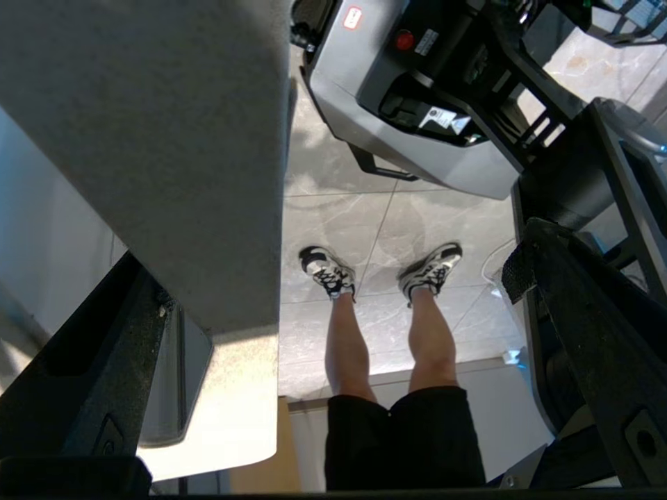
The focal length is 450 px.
Using depth, how far is the spot at pixel <295, 317> from the spot at pixel <648, 23>?
Options: 85.3 centimetres | 33.6 centimetres | 135.9 centimetres | 53.6 centimetres
135.9 centimetres
Range to the spot at pixel <588, 211>?
Options: 613.5 centimetres | 62.9 centimetres | 287.1 centimetres | 134.3 centimetres
62.9 centimetres
the spot at pixel <463, 333> further than 400 centimetres from cam
Options: No | Yes
No
Which one is closer up, the spot at pixel <648, 23> or the spot at pixel <304, 138>?
Options: the spot at pixel <648, 23> | the spot at pixel <304, 138>
the spot at pixel <648, 23>
Is the spot at pixel <295, 317> nearer than 90 centimetres to the camera or not?
Options: No | Yes
No
